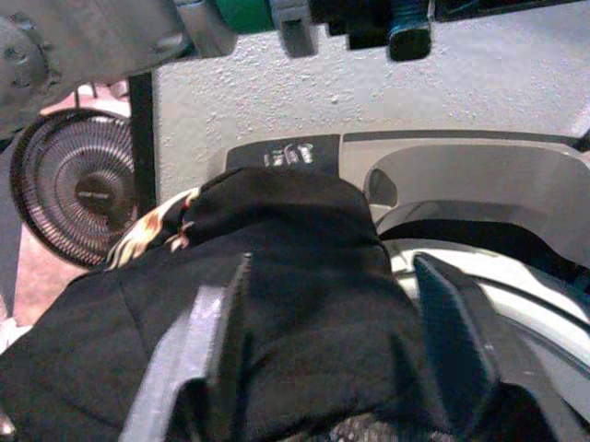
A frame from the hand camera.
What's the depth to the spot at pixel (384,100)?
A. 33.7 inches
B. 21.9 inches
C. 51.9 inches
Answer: B
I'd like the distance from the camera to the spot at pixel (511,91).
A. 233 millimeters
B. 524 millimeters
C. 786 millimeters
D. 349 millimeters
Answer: B
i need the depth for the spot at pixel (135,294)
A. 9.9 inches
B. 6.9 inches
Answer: B
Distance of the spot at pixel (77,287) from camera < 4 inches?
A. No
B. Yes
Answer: A
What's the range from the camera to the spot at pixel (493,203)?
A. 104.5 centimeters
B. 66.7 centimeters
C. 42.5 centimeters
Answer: C
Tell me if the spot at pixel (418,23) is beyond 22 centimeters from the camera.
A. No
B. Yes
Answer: A
